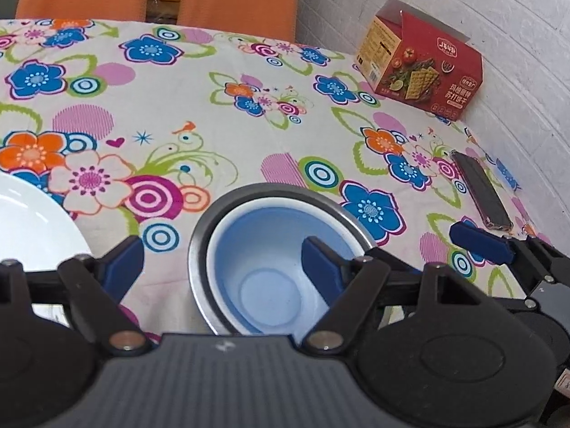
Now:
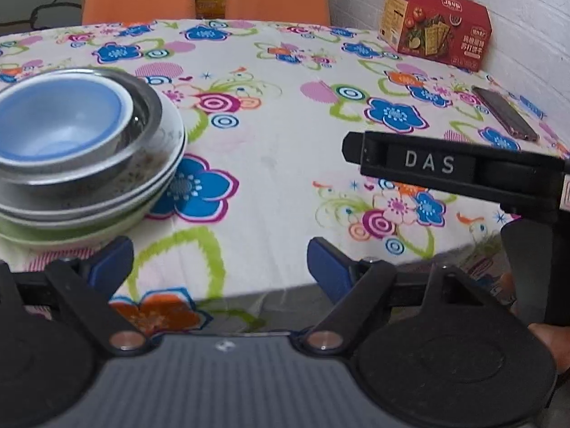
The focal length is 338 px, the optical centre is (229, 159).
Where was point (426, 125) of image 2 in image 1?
[403, 226]
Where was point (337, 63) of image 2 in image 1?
[307, 115]
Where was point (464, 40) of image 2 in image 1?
[451, 89]
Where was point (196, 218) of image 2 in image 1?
hidden
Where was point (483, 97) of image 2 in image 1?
[462, 168]
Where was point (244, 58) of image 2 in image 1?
[195, 103]
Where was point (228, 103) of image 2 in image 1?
[167, 200]
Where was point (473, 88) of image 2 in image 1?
[453, 154]
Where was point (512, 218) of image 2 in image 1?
hidden
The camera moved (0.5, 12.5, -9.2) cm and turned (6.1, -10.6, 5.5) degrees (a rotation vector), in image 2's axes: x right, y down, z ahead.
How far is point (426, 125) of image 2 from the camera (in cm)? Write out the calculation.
Match in image 1: (403, 226)
Lens distortion: too large to triangulate
Depth: about 36.7 cm
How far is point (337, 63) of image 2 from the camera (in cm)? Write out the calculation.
Match in image 1: (307, 115)
Lens distortion: too large to triangulate
Depth: about 50.0 cm
